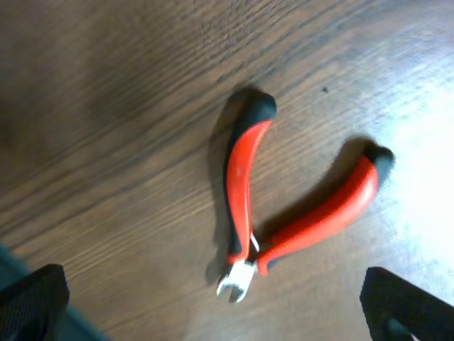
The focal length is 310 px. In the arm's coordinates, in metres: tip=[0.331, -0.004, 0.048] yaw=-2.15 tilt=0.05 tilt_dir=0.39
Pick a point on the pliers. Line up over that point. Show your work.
Pliers: pixel (324, 222)
Spot straight below the gripper: (219, 192)
Gap right in the image: about 0.050 m
Gap up in the image: about -0.011 m
Image right, in the arm's axes = (cos(yaw), sin(yaw)) = (cos(-2.15), sin(-2.15)) = (-0.547, -0.837)
Image up, in the arm's axes = (-sin(yaw), cos(yaw)) = (0.837, -0.547)
Move = gap right * image right + gap up * image up = 0.050 * (-0.547, -0.837) + (-0.011) * (0.837, -0.547) = (-0.037, -0.036) m
Target = tip + move = (0.331, -0.004) + (-0.037, -0.036) = (0.294, -0.040) m
Distance to move = sqrt((-0.037)^2 + (-0.036)^2) = 0.052 m
Lined up to begin with (within 0.02 m)? 0.052 >= 0.02, so no
